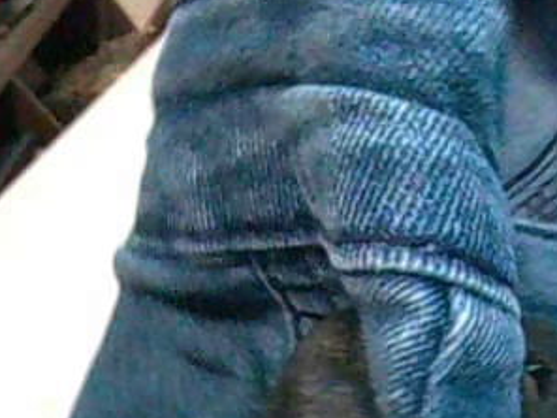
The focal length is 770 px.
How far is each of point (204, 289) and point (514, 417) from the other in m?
0.057

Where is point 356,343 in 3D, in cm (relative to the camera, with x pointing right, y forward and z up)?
(0.7, 7.2, -1.3)

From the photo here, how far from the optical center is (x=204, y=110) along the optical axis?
0.105 m

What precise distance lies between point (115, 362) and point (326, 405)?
7.2 cm

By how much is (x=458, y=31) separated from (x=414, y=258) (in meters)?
0.025

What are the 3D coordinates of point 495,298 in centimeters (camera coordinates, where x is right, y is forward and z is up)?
(2.0, 6.9, -0.8)

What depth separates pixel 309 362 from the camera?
0.071 metres

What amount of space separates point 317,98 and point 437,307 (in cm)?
2.6

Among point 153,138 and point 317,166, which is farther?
point 153,138

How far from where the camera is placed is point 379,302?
6.9cm

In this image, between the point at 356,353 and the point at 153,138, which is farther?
the point at 153,138

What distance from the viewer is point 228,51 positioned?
0.319ft

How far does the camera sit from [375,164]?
0.238 feet

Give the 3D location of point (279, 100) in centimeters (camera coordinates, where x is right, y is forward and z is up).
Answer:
(0.0, 8.7, 1.2)

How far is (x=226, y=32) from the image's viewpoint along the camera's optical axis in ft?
0.320

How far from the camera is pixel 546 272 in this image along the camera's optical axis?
0.334 feet

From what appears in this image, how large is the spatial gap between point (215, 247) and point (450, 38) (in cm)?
4.5

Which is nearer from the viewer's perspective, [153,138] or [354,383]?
[354,383]

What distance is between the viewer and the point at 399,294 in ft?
0.223

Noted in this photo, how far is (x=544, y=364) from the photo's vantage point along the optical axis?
0.240 ft

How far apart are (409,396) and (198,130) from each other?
0.182 ft
